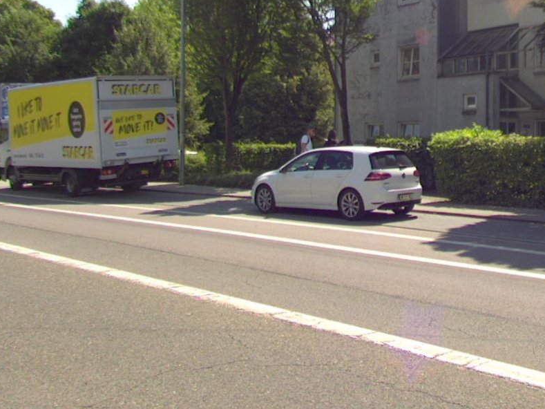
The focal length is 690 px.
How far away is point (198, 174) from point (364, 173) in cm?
1539

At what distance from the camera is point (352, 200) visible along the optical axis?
13.6 metres

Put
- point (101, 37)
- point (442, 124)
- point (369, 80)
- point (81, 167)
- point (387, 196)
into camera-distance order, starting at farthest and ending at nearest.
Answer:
point (101, 37), point (369, 80), point (442, 124), point (81, 167), point (387, 196)

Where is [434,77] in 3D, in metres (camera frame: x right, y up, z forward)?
(5.74, 4.37, 23.72)

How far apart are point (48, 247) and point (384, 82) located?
17702mm

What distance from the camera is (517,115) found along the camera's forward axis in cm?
2242

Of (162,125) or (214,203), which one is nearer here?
(214,203)

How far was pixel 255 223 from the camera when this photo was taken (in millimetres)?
14150

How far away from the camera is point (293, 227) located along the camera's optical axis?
1320 cm

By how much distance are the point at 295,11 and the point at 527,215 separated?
10127mm

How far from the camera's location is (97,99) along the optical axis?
2029cm

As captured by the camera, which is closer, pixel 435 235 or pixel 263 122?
pixel 435 235

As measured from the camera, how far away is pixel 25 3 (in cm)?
7051

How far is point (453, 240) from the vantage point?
10975 mm

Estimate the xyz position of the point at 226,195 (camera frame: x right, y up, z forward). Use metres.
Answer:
(-1.29, 0.27, 21.00)

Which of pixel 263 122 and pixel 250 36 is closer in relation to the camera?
pixel 250 36

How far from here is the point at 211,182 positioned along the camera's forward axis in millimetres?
23795

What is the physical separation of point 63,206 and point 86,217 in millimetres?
4008

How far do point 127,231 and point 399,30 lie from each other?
15730mm

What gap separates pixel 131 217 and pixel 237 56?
10358 mm

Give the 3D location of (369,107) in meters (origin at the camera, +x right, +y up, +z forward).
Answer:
(3.81, 3.68, 26.76)

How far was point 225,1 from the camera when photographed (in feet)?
74.6

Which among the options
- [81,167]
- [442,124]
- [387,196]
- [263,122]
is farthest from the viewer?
[263,122]
